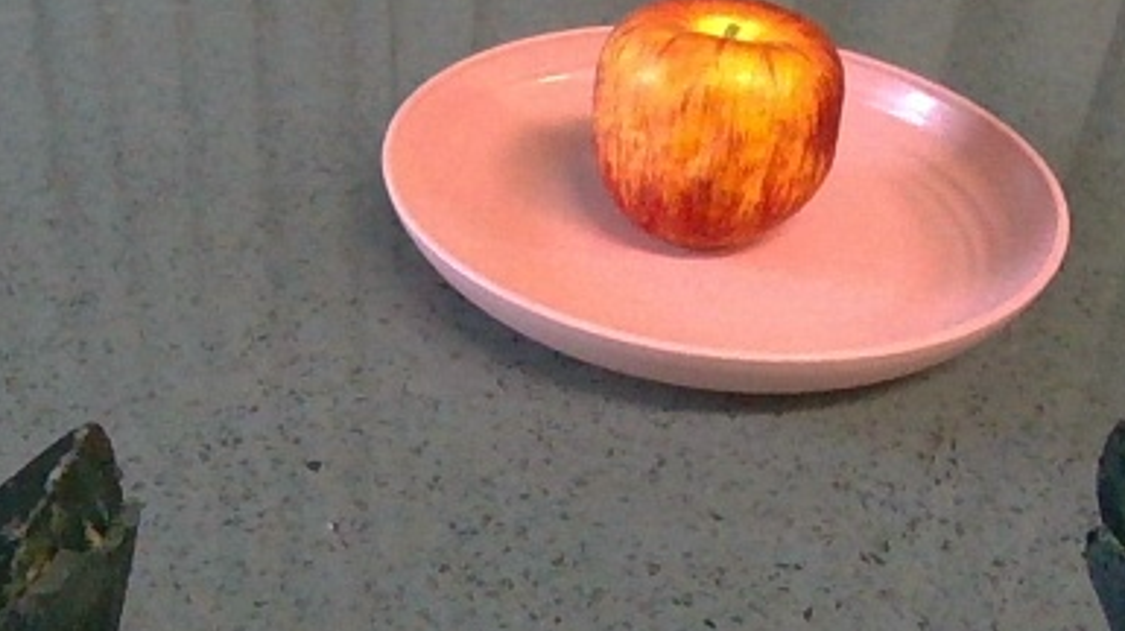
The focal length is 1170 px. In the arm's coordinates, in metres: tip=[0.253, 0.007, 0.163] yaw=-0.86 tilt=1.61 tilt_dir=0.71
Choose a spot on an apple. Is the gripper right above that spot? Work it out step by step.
Apple: at (714, 106)
Spot straight below the gripper: below the image
Error right in the image ~ 0.053 m
Error up in the image ~ 0.196 m
Image right, in the arm's axes = (cos(yaw), sin(yaw)) = (cos(-0.86), sin(-0.86)) = (0.652, -0.758)
Image up, in the arm's axes = (-sin(yaw), cos(yaw)) = (0.758, 0.652)
Move = error right * image right + error up * image up = 0.053 * (0.652, -0.758) + 0.196 * (0.758, 0.652) = (0.183, 0.088) m
Target = tip + move = (0.253, 0.007) + (0.183, 0.088) = (0.436, 0.095) m
Length of the move = sqrt(0.183**2 + 0.088**2) = 0.203 m
Lined up (within 0.02 m)? 0.203 >= 0.02, so no
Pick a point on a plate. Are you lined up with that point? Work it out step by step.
Plate: at (930, 238)
Spot straight below the gripper: below the image
Error right in the image ~ 0.127 m
Error up in the image ~ 0.218 m
Image right, in the arm's axes = (cos(yaw), sin(yaw)) = (cos(-0.86), sin(-0.86)) = (0.652, -0.758)
Image up, in the arm's axes = (-sin(yaw), cos(yaw)) = (0.758, 0.652)
Move = error right * image right + error up * image up = 0.127 * (0.652, -0.758) + 0.218 * (0.758, 0.652) = (0.248, 0.046) m
Target = tip + move = (0.253, 0.007) + (0.248, 0.046) = (0.501, 0.053) m
Length of the move = sqrt(0.248**2 + 0.046**2) = 0.252 m
Lined up (within 0.02 m)? 0.252 >= 0.02, so no
